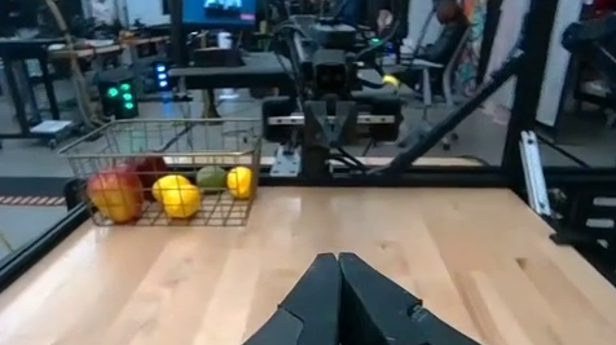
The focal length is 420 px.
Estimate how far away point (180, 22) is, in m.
1.232
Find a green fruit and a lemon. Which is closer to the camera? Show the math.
Green fruit: at (210, 178), depth ≈ 74.9 cm
Lemon: at (181, 198), depth ≈ 65.5 cm
Depths: 65.5 < 74.9
Closer: lemon
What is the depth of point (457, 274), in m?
0.516
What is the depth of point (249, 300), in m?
0.476
